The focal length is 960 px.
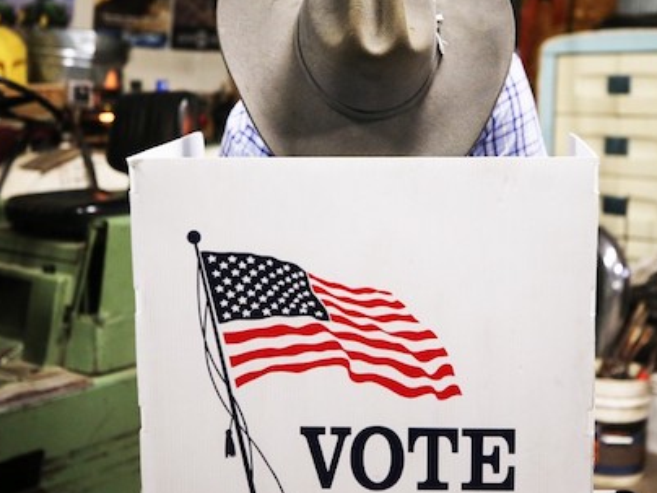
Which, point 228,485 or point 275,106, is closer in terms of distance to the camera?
point 228,485

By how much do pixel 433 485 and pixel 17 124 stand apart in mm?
4235

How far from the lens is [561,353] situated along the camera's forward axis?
1.16 m

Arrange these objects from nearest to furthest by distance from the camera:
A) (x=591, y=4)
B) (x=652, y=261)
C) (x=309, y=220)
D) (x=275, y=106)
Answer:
(x=309, y=220) → (x=275, y=106) → (x=652, y=261) → (x=591, y=4)

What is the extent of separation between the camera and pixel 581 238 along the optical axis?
3.75 ft

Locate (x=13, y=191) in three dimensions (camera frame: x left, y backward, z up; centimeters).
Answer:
(141, -438, 25)

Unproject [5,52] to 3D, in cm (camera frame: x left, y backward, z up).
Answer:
(155, -469, 93)

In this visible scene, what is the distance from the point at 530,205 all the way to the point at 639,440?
259 centimetres

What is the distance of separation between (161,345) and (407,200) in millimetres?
345

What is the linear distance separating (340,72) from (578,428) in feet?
1.92

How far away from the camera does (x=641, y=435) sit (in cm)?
346

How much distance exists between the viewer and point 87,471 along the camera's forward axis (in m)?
2.60

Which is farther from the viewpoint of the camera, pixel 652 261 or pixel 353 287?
pixel 652 261

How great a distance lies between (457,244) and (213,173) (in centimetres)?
30

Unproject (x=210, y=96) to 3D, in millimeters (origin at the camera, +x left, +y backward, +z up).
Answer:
(724, -5942, 920)

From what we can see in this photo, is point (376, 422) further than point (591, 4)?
No

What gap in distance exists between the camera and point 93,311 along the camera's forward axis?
107 inches

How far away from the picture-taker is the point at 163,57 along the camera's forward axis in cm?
566

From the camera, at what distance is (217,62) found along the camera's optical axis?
5961 millimetres

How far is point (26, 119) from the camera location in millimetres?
3009

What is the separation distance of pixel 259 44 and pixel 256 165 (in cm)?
41

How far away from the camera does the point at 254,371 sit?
46.4 inches

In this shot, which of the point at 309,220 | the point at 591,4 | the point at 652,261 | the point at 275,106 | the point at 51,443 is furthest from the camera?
the point at 591,4
